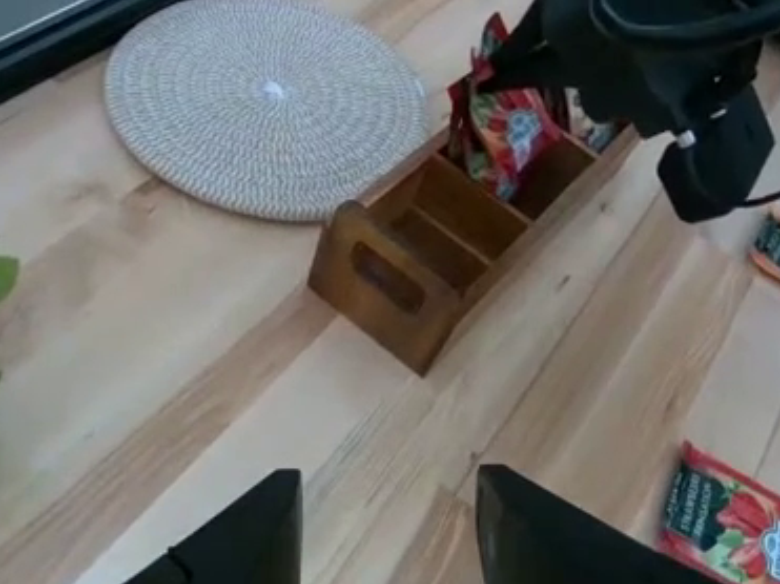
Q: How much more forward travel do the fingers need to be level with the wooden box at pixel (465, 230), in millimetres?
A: 285 mm.
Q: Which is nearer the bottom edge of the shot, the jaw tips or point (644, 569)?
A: Point (644, 569).
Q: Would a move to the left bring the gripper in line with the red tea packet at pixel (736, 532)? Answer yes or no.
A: No.
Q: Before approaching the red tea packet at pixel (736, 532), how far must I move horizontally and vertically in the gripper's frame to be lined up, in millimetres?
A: Right: 186 mm, down: 126 mm.
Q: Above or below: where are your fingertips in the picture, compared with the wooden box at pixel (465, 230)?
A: Below.
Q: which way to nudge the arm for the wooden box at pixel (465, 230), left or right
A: Right.
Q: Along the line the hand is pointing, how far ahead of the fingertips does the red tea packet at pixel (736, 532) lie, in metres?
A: 0.188 m.
